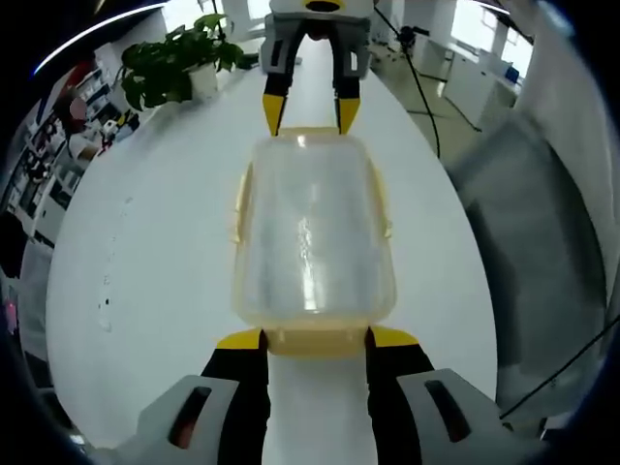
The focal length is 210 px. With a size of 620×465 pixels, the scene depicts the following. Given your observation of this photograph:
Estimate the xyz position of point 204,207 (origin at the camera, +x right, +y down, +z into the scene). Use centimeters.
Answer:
(-16.0, -3.7, 26.6)

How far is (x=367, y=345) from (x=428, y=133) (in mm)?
2071

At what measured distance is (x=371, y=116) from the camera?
0.35 metres

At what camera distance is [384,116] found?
354 millimetres

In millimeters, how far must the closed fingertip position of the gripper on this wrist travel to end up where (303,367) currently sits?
100

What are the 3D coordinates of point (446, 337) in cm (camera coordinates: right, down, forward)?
(15.0, 12.0, 17.9)

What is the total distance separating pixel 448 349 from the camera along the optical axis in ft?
0.56

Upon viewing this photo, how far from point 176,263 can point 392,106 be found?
1.677 feet

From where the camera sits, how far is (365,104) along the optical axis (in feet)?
1.24

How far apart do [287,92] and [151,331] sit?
0.33m

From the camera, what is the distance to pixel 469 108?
1689 millimetres

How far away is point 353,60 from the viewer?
0.453 feet

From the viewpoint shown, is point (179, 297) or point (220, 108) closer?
point (179, 297)

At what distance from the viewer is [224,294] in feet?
0.69

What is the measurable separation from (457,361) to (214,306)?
0.966 ft

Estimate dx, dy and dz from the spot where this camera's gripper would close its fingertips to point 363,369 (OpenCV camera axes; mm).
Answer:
(52, 88, 48)

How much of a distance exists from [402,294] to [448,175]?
232 millimetres

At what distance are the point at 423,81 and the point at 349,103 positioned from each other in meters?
3.46

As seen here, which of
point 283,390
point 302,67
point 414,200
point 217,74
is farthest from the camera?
point 217,74

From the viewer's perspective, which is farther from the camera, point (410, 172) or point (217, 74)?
point (217, 74)

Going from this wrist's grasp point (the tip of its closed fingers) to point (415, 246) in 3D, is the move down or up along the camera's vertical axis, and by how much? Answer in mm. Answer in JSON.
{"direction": "up", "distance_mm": 34}

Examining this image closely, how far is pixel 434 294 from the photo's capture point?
0.20 meters

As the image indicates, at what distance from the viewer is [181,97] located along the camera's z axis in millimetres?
381

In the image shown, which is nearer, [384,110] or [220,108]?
[384,110]

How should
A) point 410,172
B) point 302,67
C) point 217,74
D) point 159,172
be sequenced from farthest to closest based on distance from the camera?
point 217,74 → point 302,67 → point 159,172 → point 410,172

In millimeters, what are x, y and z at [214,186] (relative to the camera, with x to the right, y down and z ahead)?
(-154, -72, 283)

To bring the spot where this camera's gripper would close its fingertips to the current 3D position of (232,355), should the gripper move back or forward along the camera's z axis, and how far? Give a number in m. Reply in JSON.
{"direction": "back", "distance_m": 0.051}
